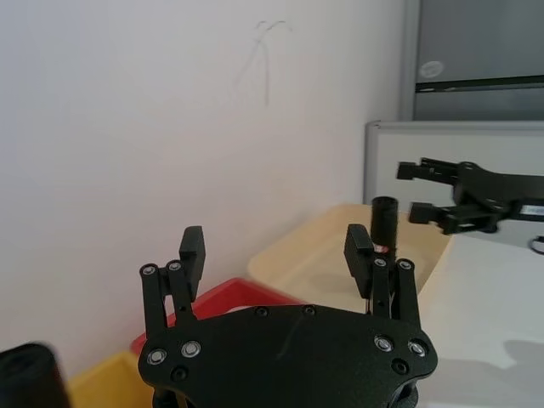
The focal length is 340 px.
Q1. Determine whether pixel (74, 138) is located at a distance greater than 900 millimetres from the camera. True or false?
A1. False

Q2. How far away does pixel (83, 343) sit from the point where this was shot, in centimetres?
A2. 40.1 centimetres

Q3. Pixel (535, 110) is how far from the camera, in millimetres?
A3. 1014 millimetres

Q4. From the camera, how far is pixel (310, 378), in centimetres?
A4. 10.1 centimetres

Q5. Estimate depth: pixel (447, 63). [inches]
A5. 43.5 inches

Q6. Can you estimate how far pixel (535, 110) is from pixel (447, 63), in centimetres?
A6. 30.1 centimetres

